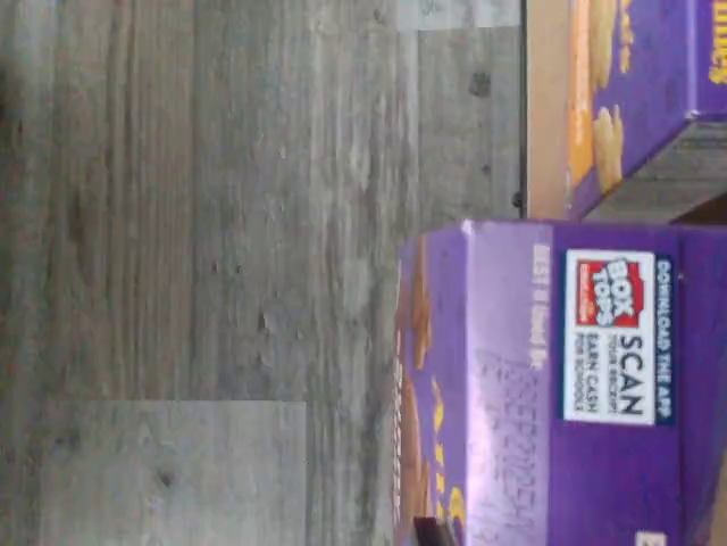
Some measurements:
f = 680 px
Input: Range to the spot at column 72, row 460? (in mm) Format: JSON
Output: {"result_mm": 466}
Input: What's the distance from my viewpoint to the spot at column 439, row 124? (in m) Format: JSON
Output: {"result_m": 0.455}
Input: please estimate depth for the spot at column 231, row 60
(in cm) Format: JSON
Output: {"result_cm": 47.3}
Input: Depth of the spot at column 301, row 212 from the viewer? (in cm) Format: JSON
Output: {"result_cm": 46.1}
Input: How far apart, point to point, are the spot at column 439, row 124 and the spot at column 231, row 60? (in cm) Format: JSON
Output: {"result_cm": 15.0}
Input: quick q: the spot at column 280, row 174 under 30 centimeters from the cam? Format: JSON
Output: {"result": false}
